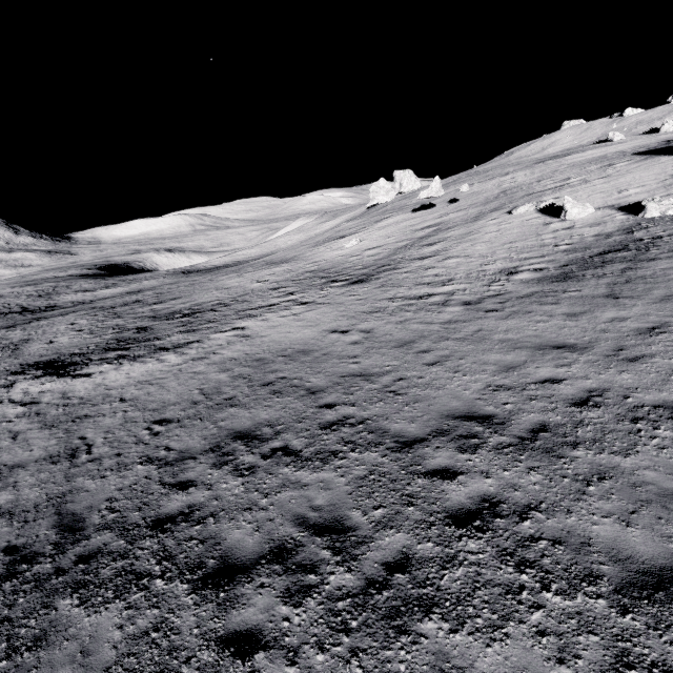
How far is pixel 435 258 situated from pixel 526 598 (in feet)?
72.8

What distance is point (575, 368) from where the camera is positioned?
28.3ft

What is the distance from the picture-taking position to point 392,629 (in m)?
4.26

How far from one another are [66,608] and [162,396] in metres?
8.26

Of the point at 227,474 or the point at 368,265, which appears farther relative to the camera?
the point at 368,265

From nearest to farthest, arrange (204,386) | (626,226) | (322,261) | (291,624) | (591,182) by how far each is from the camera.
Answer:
(291,624)
(204,386)
(626,226)
(591,182)
(322,261)

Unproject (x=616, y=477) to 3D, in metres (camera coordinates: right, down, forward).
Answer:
(4.61, 2.33, 5.54)

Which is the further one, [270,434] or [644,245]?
[644,245]

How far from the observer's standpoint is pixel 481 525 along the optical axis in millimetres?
5301

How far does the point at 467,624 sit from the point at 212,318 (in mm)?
23488

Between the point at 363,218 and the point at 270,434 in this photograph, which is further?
the point at 363,218

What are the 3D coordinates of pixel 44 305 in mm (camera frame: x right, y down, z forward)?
(-49917, -5307, 57562)

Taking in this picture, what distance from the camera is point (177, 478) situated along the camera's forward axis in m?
8.09

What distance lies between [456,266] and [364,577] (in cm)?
1921

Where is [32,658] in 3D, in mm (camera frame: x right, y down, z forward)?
(-4350, 4606, 4809)

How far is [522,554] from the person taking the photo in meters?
4.75

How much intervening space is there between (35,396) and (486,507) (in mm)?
19527

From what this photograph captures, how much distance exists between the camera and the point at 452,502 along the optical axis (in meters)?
5.81

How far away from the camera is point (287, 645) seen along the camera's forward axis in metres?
4.34

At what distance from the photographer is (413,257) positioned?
2611cm

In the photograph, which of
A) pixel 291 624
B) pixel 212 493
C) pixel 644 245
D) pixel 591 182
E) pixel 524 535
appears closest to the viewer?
pixel 291 624

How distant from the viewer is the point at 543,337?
10617 millimetres

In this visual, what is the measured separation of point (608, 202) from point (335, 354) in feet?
70.9
